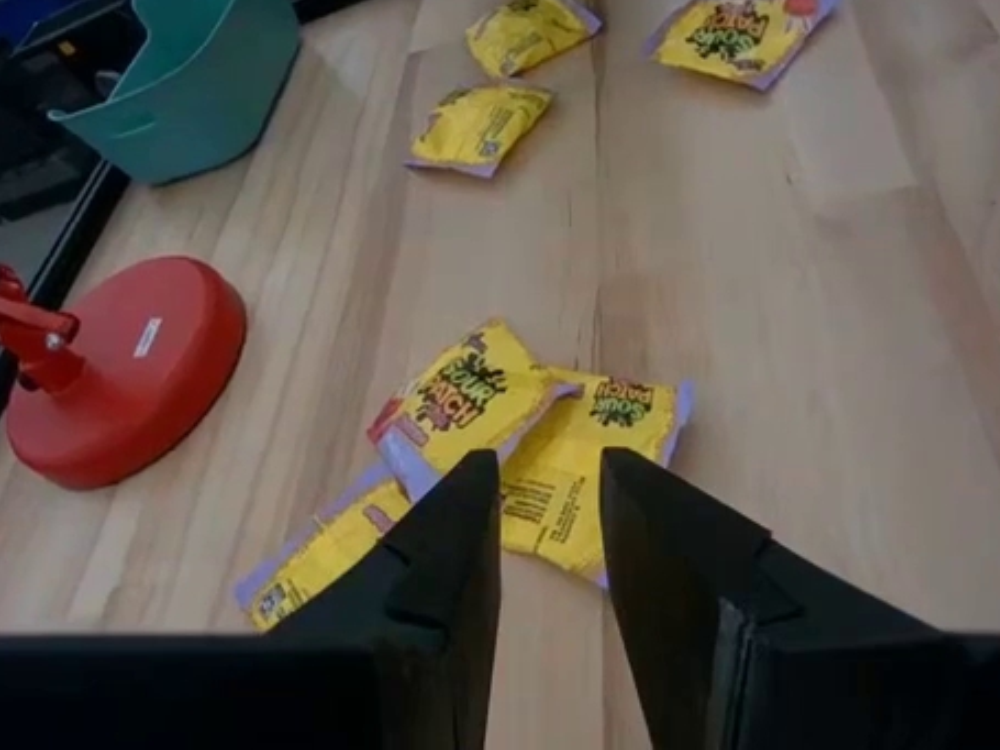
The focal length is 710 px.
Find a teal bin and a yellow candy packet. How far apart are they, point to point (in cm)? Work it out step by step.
Teal bin: at (179, 119), depth ≈ 49.1 cm
Yellow candy packet: at (541, 23), depth ≈ 45.7 cm
Gap across the image ≈ 25.3 cm
Depth gap = 49.1 - 45.7 = 3.4 cm
Distance = √(gap across the image² + depth gap²) = √(25.3² + 3.4²) = 25.5 cm
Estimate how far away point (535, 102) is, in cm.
40.5
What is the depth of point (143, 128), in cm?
49.6
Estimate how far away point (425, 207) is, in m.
0.405
